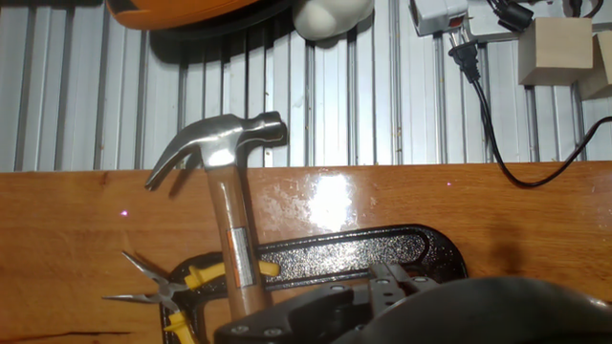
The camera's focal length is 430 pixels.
The camera sees pixel <112, 253> at a depth of 17.7 inches.
Seen from the camera, pixel <27, 225> lies at a depth of 18.1 inches.
Pixel <275, 280> lies at a distance from pixel <248, 231> of about 2.4 inches.
Pixel <275, 280> has a depth from the camera of 16.6 inches.
The Euclidean distance from pixel <112, 253> to pixel <27, 225> measures 3.9 inches.
